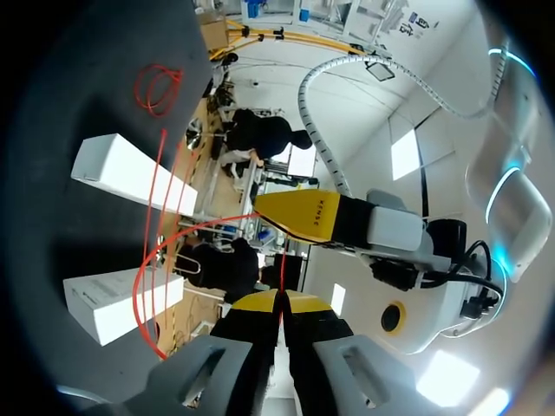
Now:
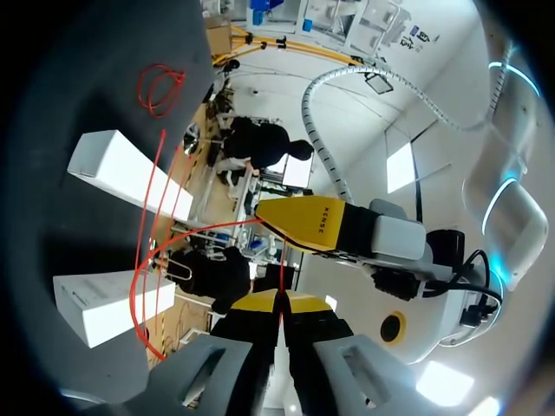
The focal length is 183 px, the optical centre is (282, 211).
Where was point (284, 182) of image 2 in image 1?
[289, 172]
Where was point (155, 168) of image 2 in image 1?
[158, 167]
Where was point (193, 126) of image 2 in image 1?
[195, 122]
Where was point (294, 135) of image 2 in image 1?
[296, 125]
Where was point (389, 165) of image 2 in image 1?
[394, 151]
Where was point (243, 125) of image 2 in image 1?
[244, 118]
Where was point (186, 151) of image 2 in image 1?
[189, 146]
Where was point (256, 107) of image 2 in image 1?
[257, 98]
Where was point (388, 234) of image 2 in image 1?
[383, 225]
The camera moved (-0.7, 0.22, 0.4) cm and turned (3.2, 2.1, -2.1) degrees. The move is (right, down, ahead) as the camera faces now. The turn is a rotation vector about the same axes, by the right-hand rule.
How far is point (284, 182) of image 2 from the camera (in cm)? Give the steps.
Match in image 1: (289, 172)
Lens distortion: small
With the camera's turn undone = (289, 172) rotated by (-3.2, -2.1, 2.1) degrees = (283, 183)
Shift in x = 283 - 284 = -1 px, too small to triangulate
Estimated depth ≈ 241.6 cm
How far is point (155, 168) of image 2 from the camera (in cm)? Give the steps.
Match in image 1: (158, 167)
Lens distortion: too large to triangulate
Estimated depth ≈ 23.0 cm
